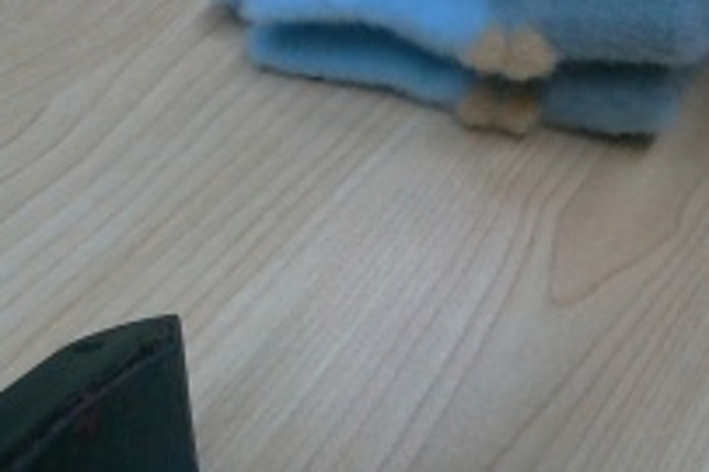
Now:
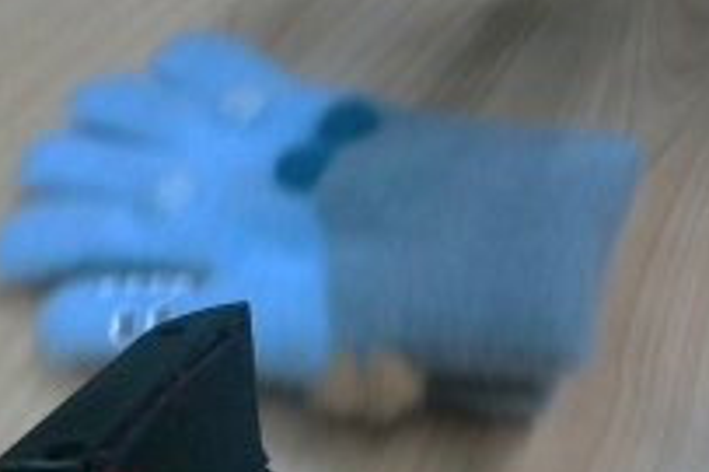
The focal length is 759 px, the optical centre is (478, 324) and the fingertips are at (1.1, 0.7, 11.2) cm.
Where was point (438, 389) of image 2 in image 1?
[570, 82]
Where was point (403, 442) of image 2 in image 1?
[536, 148]
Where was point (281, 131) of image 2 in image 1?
out of view
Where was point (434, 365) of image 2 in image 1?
[570, 47]
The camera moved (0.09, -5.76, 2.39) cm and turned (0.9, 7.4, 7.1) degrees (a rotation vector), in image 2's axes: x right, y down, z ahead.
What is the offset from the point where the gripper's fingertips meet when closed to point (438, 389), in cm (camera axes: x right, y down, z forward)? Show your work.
Match in image 1: (570, 82)
Lens distortion: small
Corrected for the turn = (570, 82) rotated by (-0.9, -7.4, -7.1) degrees = (442, 93)
Shift in y = 93 - 389 = -296 px
Pixels from centre = 93 - 324 = -231 px
Depth = (focal length * move down - pixels from centre * move ahead) / shift = (759 * (-5.76) - (-231) * 2.39) / (-296) = (-4371.84 - (-552.09)) / (-296) = -3819.75 / (-296) = 12.9 cm
Right of the camera = (x - centre x) * depth / focal length = (438 - 478) * 12.9 / 759 = -0.7 cm
Down from the camera = (y - centre y) * depth / focal length = (389 - 324) * 12.9 / 759 = 1.1 cm
Offset = (right, down, depth) - fingertips = (-0.7, 1.1, 12.9) - (1.1, 0.7, 11.2) = (-1.8, 0.4, 1.7) cm
Between the fingers? maybe
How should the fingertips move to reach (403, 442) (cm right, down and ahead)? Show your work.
Match in image 1: (536, 148)
Lens distortion: small
Corrected for the turn = (536, 148) rotated by (-0.9, -7.4, -7.1) degrees = (417, 161)
Shift in y = 161 - 442 = -281 px
Pixels from centre = 161 - 324 = -163 px
Depth = (focal length * move down - pixels from centre * move ahead) / shift = (759 * (-5.76) - (-163) * 2.39) / (-281) = (-4371.84 - (-389.57)) / (-281) = -3982.27 / (-281) = 14.2 cm
Right of the camera = (x - centre x) * depth / focal length = (403 - 478) * 14.2 / 759 = -1.4 cm
Down from the camera = (y - centre y) * depth / focal length = (442 - 324) * 14.2 / 759 = 2.2 cm
Offset = (right, down, depth) - fingertips = (-1.4, 2.2, 14.2) - (1.1, 0.7, 11.2) = (-2.5, 1.5, 3.0) cm
Between the fingers? no
